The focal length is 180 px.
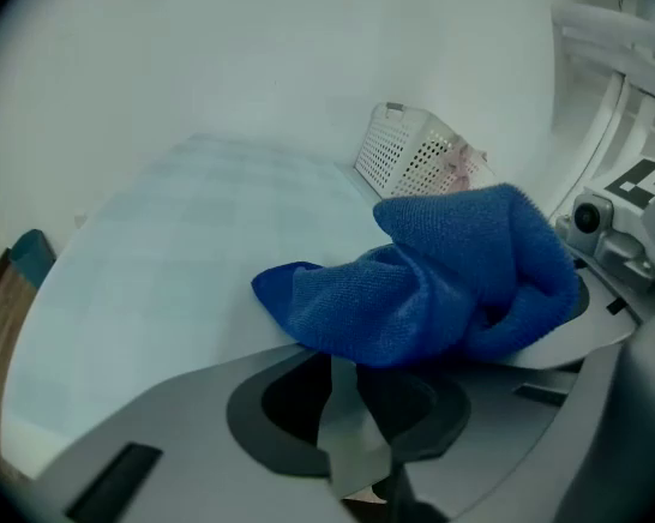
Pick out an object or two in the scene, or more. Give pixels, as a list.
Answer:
- cloth (439, 282)
- plate (564, 347)

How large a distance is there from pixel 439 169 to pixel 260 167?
15.67 inches

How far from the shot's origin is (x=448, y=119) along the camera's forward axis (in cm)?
43.8

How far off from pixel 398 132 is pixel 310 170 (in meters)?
0.226

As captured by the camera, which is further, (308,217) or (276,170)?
(276,170)

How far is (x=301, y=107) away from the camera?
1.249 feet

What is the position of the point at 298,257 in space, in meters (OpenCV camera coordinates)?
(-0.031, -0.004, 0.188)

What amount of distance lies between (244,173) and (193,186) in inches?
3.74

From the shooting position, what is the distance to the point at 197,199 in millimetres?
195

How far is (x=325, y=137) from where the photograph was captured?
45.4 centimetres

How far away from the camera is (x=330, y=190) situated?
33.9 cm

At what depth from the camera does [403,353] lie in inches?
2.80

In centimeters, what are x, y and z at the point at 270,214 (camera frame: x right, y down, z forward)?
(-7.4, -6.0, 22.4)

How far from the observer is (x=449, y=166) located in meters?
0.336

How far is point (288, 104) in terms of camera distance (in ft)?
1.214

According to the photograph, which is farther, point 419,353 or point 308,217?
point 308,217

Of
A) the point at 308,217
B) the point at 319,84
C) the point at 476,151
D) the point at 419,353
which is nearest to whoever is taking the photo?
the point at 419,353
